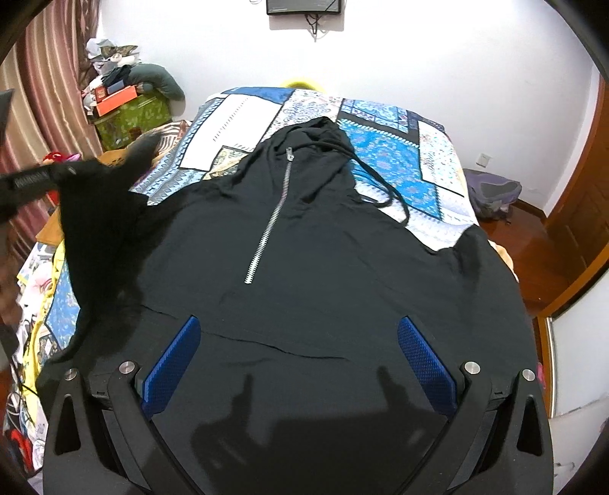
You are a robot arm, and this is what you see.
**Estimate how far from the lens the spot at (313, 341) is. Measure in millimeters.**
Approx. 205mm

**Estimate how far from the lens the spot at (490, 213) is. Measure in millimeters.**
Approx. 1020mm

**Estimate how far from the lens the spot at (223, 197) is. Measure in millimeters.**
Approx. 328mm

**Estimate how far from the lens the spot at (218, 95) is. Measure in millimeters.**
Approx. 567mm

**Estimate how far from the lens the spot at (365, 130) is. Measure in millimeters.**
Approx. 519mm

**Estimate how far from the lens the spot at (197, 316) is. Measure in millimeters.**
Approx. 221mm

